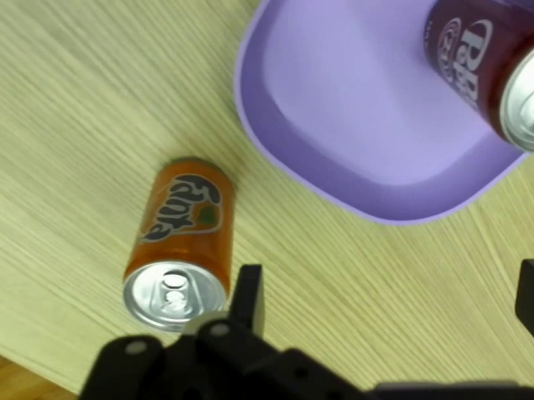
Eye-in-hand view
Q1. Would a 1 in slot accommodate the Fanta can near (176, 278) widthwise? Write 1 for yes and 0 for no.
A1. 0

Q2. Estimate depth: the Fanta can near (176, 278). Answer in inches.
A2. 9.5 in.

